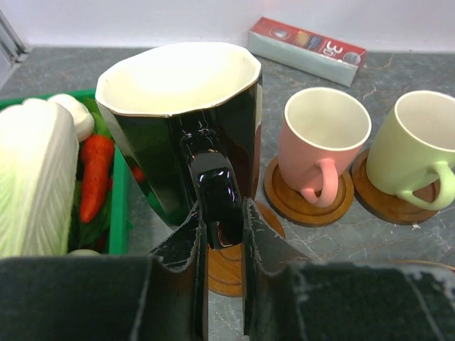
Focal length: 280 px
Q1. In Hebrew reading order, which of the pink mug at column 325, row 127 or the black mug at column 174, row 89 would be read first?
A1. the pink mug

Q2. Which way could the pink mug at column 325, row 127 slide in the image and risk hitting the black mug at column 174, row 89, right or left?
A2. left

